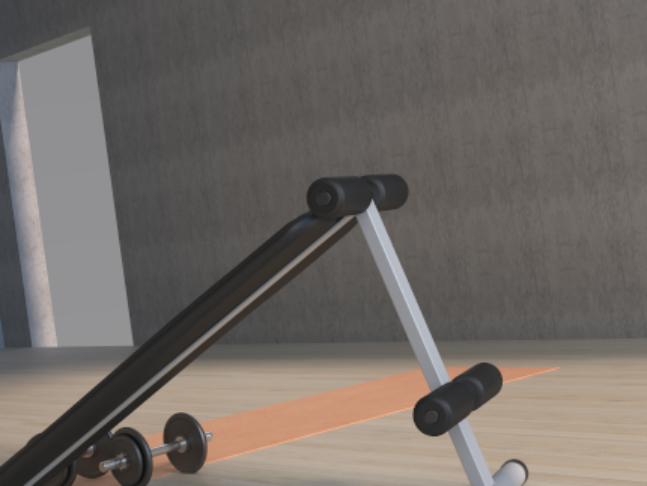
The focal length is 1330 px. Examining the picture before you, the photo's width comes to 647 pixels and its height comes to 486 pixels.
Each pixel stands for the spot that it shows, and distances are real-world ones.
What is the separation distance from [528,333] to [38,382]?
268cm

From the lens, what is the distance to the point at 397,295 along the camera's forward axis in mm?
2802

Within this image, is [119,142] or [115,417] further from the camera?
[119,142]

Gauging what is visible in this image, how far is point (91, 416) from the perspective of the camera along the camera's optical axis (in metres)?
2.96

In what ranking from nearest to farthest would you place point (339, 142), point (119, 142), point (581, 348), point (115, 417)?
1. point (115, 417)
2. point (581, 348)
3. point (339, 142)
4. point (119, 142)

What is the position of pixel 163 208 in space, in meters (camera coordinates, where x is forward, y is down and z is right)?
(8.20, -0.21, -0.96)

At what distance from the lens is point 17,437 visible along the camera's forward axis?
16.7 ft

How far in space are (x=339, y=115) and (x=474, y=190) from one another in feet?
3.34

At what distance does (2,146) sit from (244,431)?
5892 mm

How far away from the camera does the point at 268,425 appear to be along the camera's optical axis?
4491mm

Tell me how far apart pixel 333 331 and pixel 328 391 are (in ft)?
6.32

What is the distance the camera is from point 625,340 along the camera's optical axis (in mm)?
5404

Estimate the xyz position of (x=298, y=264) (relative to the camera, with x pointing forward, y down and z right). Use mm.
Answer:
(2978, 47, -53)

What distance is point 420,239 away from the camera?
641 cm

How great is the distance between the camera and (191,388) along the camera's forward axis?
5.85 meters

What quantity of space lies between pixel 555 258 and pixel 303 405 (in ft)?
4.90

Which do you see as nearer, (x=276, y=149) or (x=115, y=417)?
(x=115, y=417)

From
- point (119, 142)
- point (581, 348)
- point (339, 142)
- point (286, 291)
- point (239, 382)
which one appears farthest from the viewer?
point (119, 142)

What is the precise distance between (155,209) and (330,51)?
6.50 ft

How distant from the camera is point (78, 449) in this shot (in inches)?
127

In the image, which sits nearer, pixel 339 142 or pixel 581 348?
pixel 581 348

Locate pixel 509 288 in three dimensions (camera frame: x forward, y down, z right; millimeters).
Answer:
(5977, 204, 839)

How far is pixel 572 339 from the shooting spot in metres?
5.71
